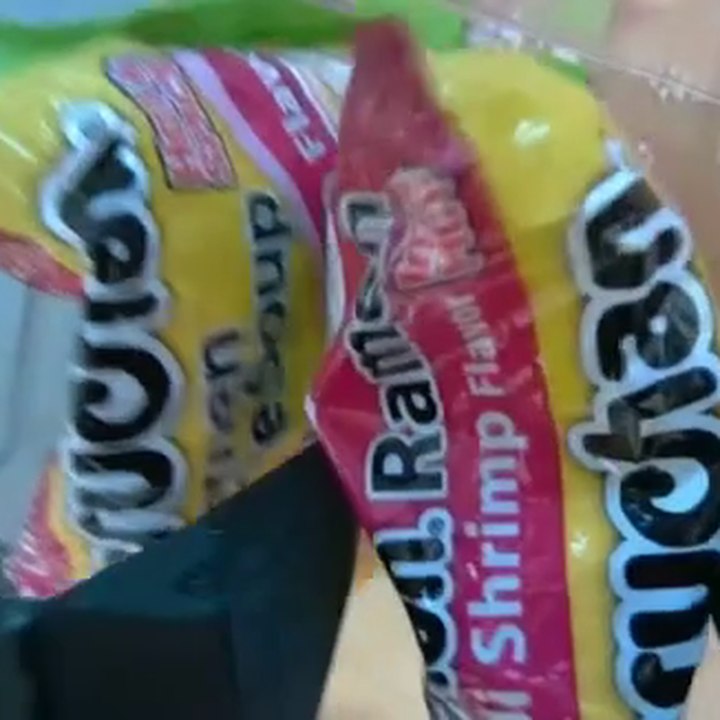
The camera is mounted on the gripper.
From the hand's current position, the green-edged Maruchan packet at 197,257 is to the left.
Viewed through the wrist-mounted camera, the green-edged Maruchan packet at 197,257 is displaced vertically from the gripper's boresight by 3.3cm up.
